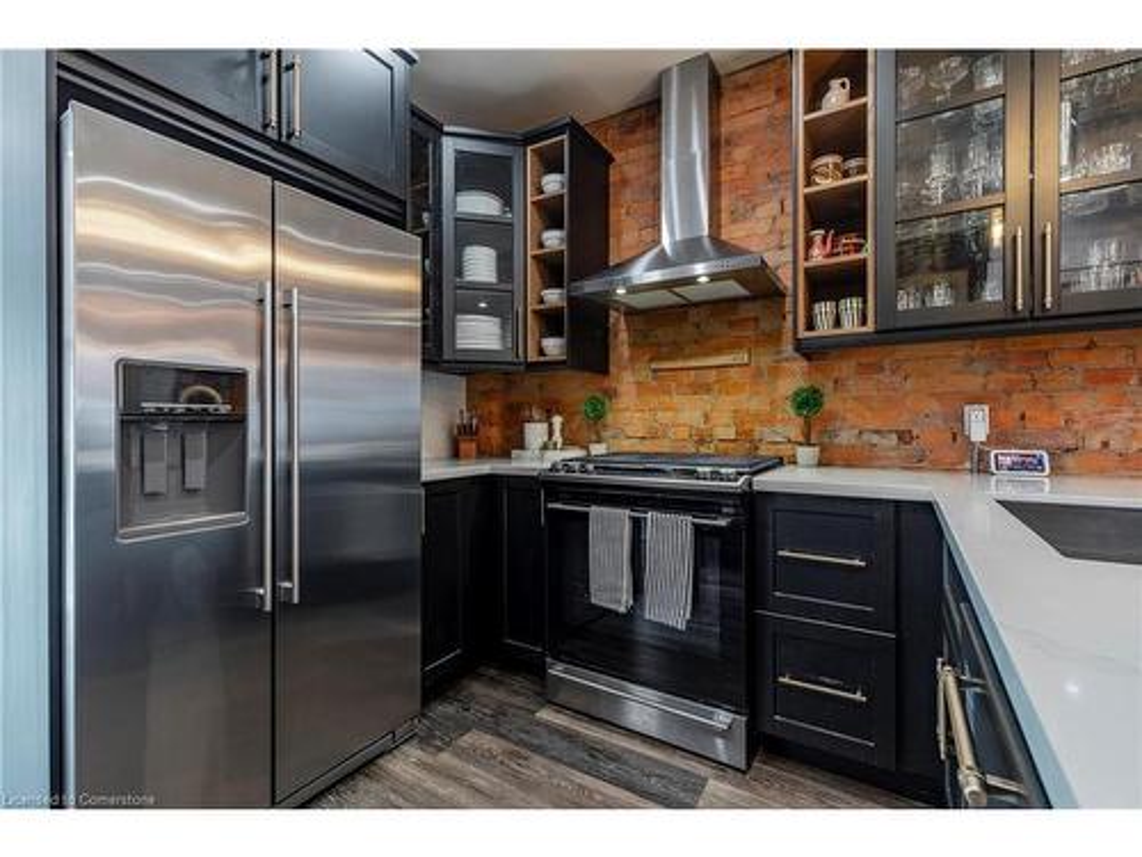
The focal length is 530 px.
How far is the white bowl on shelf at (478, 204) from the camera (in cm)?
264.5
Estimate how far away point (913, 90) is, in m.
1.867
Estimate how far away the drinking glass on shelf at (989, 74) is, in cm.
175.0
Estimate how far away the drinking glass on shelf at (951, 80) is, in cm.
182.2
